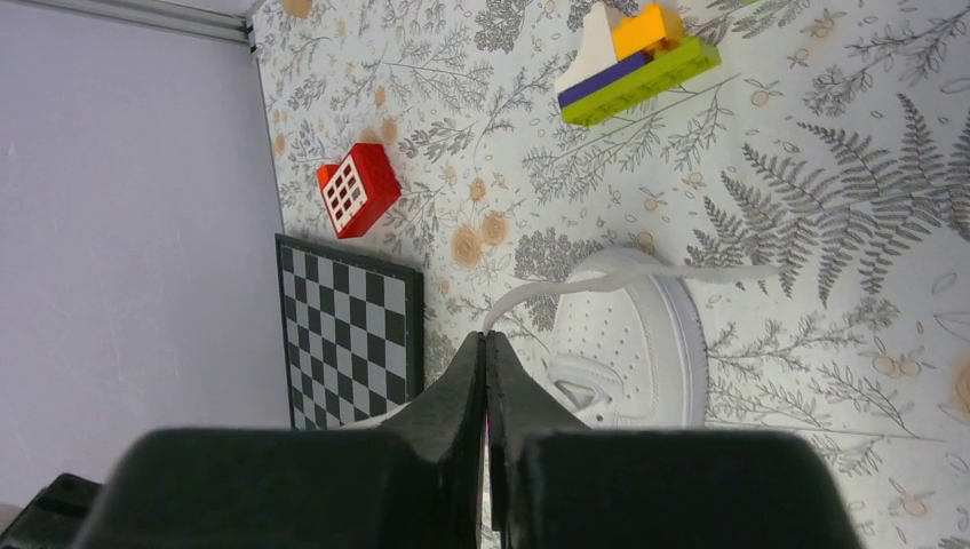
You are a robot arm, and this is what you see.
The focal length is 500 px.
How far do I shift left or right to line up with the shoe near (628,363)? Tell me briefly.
From here, 85 mm to the right.
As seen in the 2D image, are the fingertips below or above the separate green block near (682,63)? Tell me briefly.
In the 2D image, the fingertips are below the separate green block near (682,63).
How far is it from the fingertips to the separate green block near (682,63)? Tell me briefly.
Around 221 mm, I'd say.
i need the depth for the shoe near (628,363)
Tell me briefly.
Maybe 301 mm.
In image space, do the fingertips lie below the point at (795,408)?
No.
